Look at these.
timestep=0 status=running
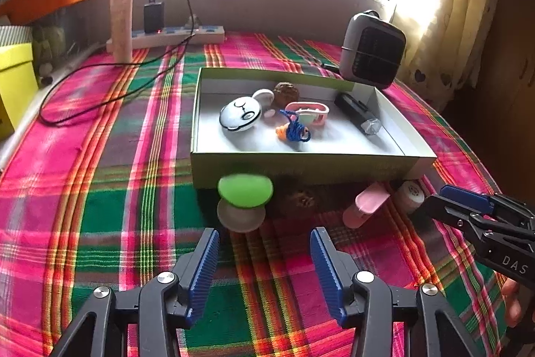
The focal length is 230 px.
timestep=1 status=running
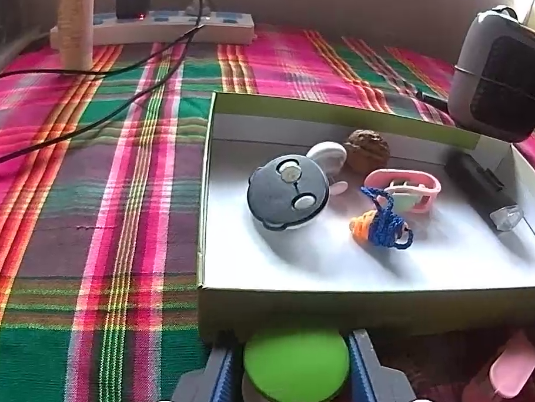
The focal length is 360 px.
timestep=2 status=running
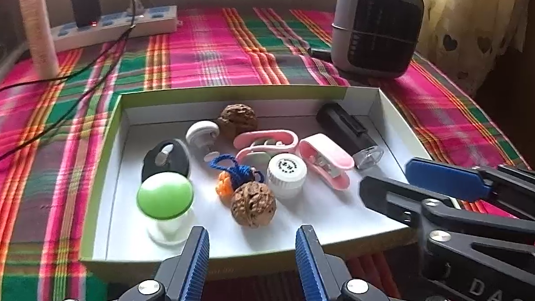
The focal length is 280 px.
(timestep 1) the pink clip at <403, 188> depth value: 200 mm
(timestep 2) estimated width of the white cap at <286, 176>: 27 mm
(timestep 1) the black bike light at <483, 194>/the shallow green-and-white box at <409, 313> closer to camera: the shallow green-and-white box
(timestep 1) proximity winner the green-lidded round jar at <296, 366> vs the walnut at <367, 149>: the green-lidded round jar
